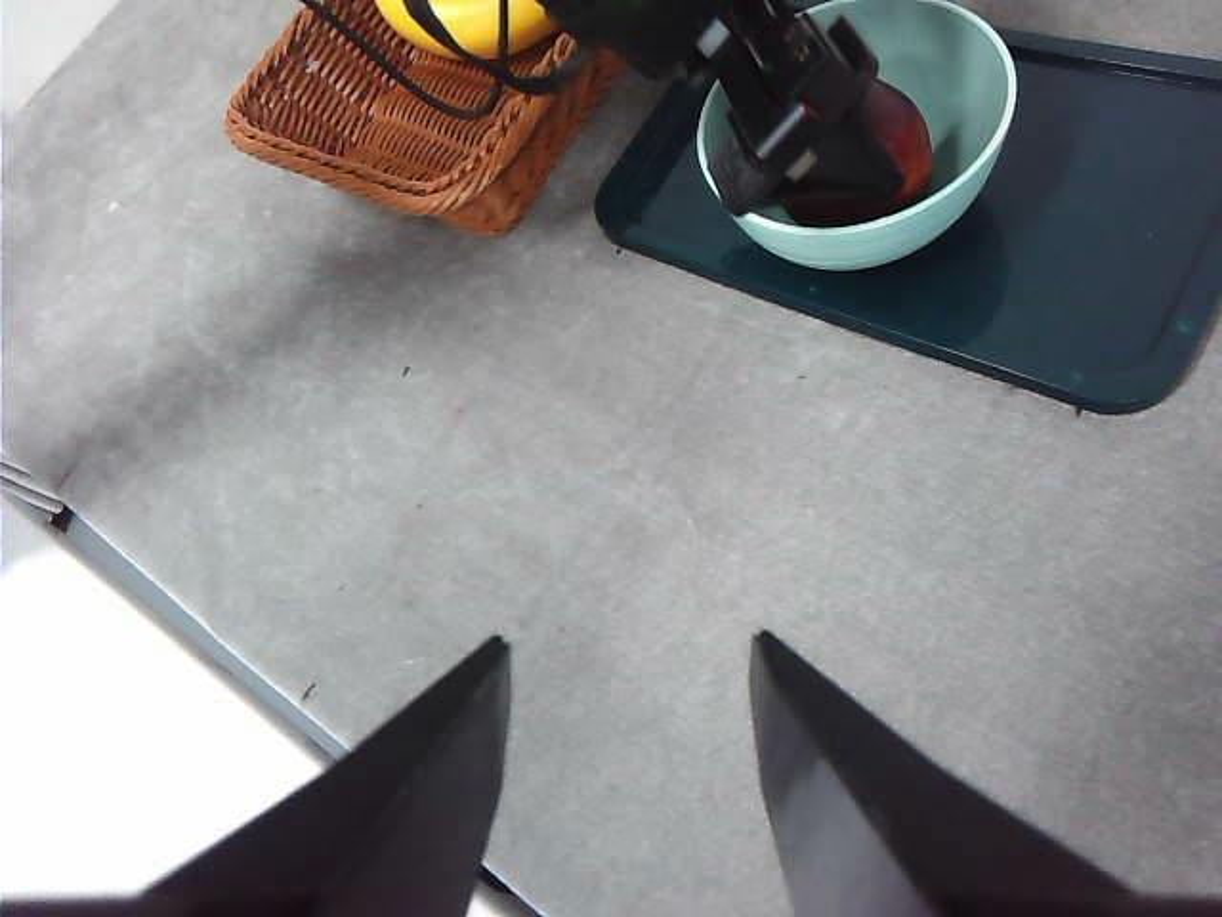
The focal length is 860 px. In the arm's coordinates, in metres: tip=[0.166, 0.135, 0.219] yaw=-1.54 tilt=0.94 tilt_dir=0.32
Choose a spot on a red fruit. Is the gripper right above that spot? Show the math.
Red fruit: at (892, 115)
Where the gripper would land: (841, 823)
Error right in the picture ≈ 0.057 m
Error up in the picture ≈ 0.239 m
Picture right, in the arm's axes = (cos(yaw), sin(yaw)) = (cos(-1.54), sin(-1.54)) = (0.031, -1.000)
Picture up, in the arm's axes = (-sin(yaw), cos(yaw)) = (1.000, 0.031)
Move = error right × picture right + error up × picture up = 0.057 × (0.031, -1.000) + 0.239 × (1.000, 0.031) = (0.241, -0.050) m
New position = tip + move = (0.166, 0.135) + (0.241, -0.050) = (0.407, 0.085) m
Distance to move = √(0.241² + (-0.050)²) = 0.246 m
Lined up (within 0.02 m)? 0.246 ≥ 0.02, so no
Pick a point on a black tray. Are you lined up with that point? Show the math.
Black tray: at (1075, 281)
Where the gripper would land: (841, 823)
Error right in the picture ≈ 0.113 m
Error up in the picture ≈ 0.189 m
Picture right, in the arm's axes = (cos(yaw), sin(yaw)) = (cos(-1.54), sin(-1.54)) = (0.031, -1.000)
Picture up, in the arm's axes = (-sin(yaw), cos(yaw)) = (1.000, 0.031)
Move = error right × picture right + error up × picture up = 0.113 × (0.031, -1.000) + 0.189 × (1.000, 0.031) = (0.193, -0.107) m
New position = tip + move = (0.166, 0.135) + (0.193, -0.107) = (0.359, 0.028) m
Distance to move = √(0.193² + (-0.107)²) = 0.221 m
Lined up (within 0.02 m)? 0.221 ≥ 0.02, so no
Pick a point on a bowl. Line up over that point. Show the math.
Bowl: at (940, 52)
Where the gripper would land: (841, 823)
Error right in the picture ≈ 0.081 m
Error up in the picture ≈ 0.280 m
Picture right, in the arm's axes = (cos(yaw), sin(yaw)) = (cos(-1.54), sin(-1.54)) = (0.031, -1.000)
Picture up, in the arm's axes = (-sin(yaw), cos(yaw)) = (1.000, 0.031)
Move = error right × picture right + error up × picture up = 0.081 × (0.031, -1.000) + 0.280 × (1.000, 0.031) = (0.283, -0.072) m
New position = tip + move = (0.166, 0.135) + (0.283, -0.072) = (0.449, 0.063) m
Distance to move = √(0.283² + (-0.072)²) = 0.292 m
Lined up already (within 0.02 m)? 0.292 ≥ 0.02, so no
